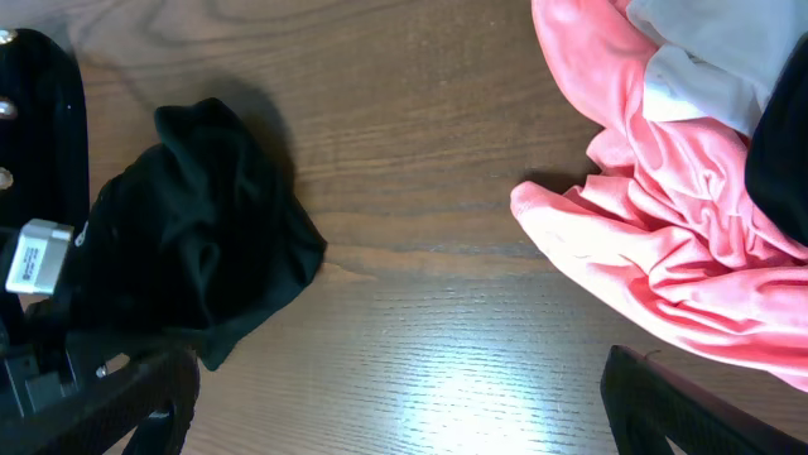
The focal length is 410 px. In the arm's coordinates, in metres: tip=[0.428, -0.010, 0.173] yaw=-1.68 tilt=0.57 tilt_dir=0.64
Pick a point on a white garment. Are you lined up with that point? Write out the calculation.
White garment: pixel (727, 39)
Where the gripper would land: (516, 276)
Gap right in the image ≈ 0.096 m
Gap up in the image ≈ 0.116 m
Image right, in the arm's axes = (cos(yaw), sin(yaw)) = (cos(-1.68), sin(-1.68)) = (-0.109, -0.994)
Image up, in the arm's axes = (-sin(yaw), cos(yaw)) = (0.994, -0.109)
Move = gap right × image right + gap up × image up = 0.096 × (-0.109, -0.994) + 0.116 × (0.994, -0.109) = (0.105, -0.108) m
Target = tip + move = (0.428, -0.010) + (0.105, -0.108) = (0.533, -0.118) m
Distance to move = √(0.105² + (-0.108)²) = 0.151 m
Lined up (within 0.02 m)? 0.151 ≥ 0.02, so no
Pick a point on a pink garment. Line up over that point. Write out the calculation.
Pink garment: pixel (660, 238)
Where the gripper would land: (516, 276)
Gap right in the image ≈ 0.074 m
Gap up in the image ≈ 0.027 m
Image right, in the arm's axes = (cos(yaw), sin(yaw)) = (cos(-1.68), sin(-1.68)) = (-0.109, -0.994)
Image up, in the arm's axes = (-sin(yaw), cos(yaw)) = (0.994, -0.109)
Move = gap right × image right + gap up × image up = 0.074 × (-0.109, -0.994) + 0.027 × (0.994, -0.109) = (0.019, -0.076) m
Target = tip + move = (0.428, -0.010) + (0.019, -0.076) = (0.447, -0.086) m
Distance to move = √(0.019² + (-0.076)²) = 0.078 m
Lined up before moving (within 0.02 m)? 0.078 ≥ 0.02, so no
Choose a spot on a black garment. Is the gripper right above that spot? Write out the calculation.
Black garment: pixel (197, 257)
Where the gripper would land: (516, 276)
Gap right in the image ≈ -0.214 m
Gap up in the image ≈ 0.008 m
Image right, in the arm's axes = (cos(yaw), sin(yaw)) = (cos(-1.68), sin(-1.68)) = (-0.109, -0.994)
Image up, in the arm's axes = (-sin(yaw), cos(yaw)) = (0.994, -0.109)
Move = gap right × image right + gap up × image up = -0.214 × (-0.109, -0.994) + 0.008 × (0.994, -0.109) = (0.031, 0.212) m
Target = tip + move = (0.428, -0.010) + (0.031, 0.212) = (0.459, 0.202) m
Distance to move = √(0.031² + 0.212²) = 0.214 m
Lined up (within 0.02 m)? 0.214 ≥ 0.02, so no
